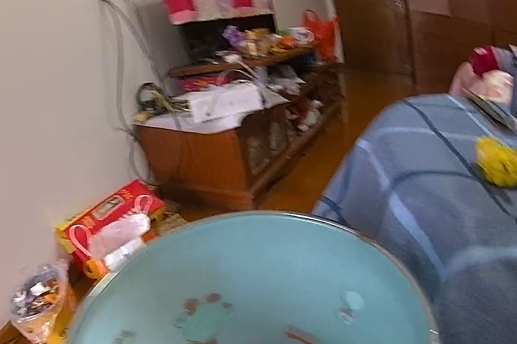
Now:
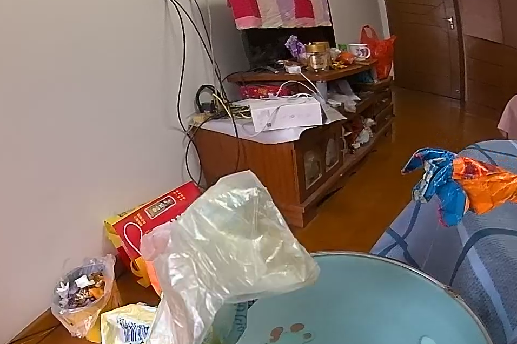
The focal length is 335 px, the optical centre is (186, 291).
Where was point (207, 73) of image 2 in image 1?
[146, 71]
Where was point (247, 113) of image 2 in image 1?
[187, 106]
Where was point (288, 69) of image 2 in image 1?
[227, 58]
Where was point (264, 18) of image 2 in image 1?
[200, 11]
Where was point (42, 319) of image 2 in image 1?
[4, 331]
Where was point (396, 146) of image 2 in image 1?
[347, 126]
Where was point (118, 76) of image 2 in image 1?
[57, 83]
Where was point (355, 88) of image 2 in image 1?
[299, 71]
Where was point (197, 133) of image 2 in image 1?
[141, 131]
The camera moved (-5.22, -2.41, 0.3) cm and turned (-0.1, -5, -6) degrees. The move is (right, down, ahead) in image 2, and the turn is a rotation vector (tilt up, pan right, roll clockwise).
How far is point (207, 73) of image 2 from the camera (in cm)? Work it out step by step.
Same point in image 1: (146, 71)
Lens distortion: too large to triangulate
Depth by eye: about 123.5 cm
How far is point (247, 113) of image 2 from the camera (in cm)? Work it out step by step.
Same point in image 1: (187, 106)
Lens distortion: too large to triangulate
Depth by eye: about 108.1 cm
